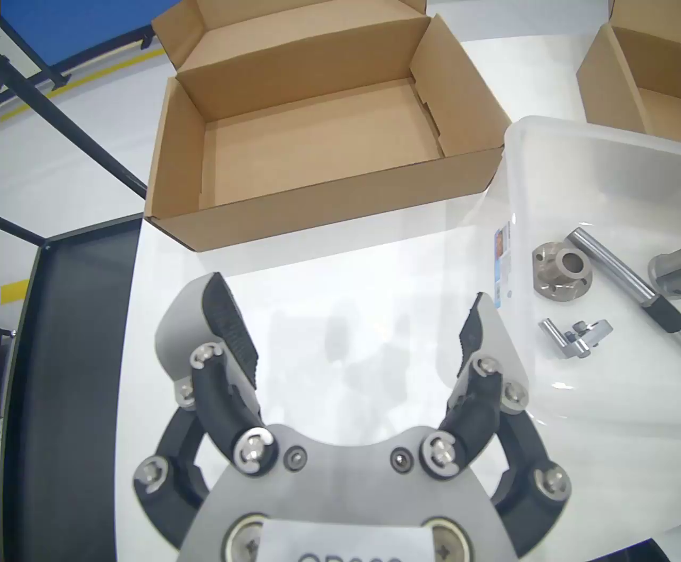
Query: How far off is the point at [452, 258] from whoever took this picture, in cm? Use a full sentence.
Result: The distance between the lens and the point at [452, 258] is 24.1 cm.
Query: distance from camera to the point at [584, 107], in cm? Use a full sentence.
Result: The distance between the lens and the point at [584, 107] is 28.4 cm.
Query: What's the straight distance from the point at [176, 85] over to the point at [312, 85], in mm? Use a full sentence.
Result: The estimated distance from the point at [312, 85] to the point at [176, 85] is 166 mm.
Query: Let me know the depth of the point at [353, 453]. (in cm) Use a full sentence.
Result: Looking through the camera, the point at [353, 453] is about 6.1 cm away.
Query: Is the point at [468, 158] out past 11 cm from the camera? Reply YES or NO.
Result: YES
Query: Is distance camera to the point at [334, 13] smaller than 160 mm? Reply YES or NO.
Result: NO
